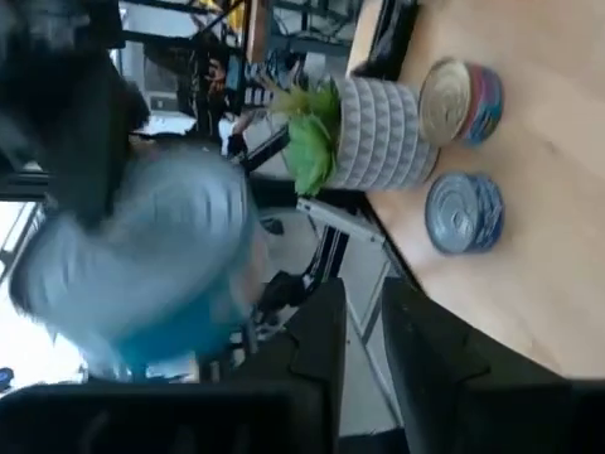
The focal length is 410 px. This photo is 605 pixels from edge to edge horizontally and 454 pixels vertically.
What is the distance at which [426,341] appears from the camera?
0.229 ft

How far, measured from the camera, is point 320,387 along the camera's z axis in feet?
0.185

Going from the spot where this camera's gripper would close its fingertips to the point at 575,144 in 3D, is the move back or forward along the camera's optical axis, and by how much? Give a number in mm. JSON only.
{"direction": "forward", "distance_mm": 195}

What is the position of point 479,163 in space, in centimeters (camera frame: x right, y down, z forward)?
(18.2, -6.5, 40.9)

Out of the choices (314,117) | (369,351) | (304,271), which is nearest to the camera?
(314,117)

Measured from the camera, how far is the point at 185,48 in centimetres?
184.3

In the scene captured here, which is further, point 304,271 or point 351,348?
point 351,348

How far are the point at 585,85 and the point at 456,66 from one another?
4.59 inches

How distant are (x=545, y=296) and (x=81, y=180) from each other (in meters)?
0.343

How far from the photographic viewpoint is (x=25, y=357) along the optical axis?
396.4cm

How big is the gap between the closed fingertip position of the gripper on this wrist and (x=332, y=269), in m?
0.677

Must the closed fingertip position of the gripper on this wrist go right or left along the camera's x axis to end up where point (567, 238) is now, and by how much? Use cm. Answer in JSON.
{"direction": "right", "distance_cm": 19.2}

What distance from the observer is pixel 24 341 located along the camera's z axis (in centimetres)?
402.8

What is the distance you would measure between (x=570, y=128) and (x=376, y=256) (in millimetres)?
360

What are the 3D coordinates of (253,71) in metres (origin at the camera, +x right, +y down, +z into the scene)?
(-0.219, -0.712, 1.883)

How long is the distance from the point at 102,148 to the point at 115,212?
2.7cm

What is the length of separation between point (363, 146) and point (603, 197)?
0.228 m

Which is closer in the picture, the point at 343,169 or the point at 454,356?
the point at 454,356

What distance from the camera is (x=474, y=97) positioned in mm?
363

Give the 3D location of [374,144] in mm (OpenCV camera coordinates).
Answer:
(79, -90, 441)

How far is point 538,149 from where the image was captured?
1.102ft

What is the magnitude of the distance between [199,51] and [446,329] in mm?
2063

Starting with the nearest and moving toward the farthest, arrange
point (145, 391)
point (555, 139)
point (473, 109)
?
point (145, 391), point (555, 139), point (473, 109)

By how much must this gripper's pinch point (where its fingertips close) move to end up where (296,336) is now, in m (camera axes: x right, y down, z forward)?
(-0.019, 0.001, -0.036)

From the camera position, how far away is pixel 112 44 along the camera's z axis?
0.175 meters

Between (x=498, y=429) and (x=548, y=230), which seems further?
(x=548, y=230)

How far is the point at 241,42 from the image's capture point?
1.856 metres
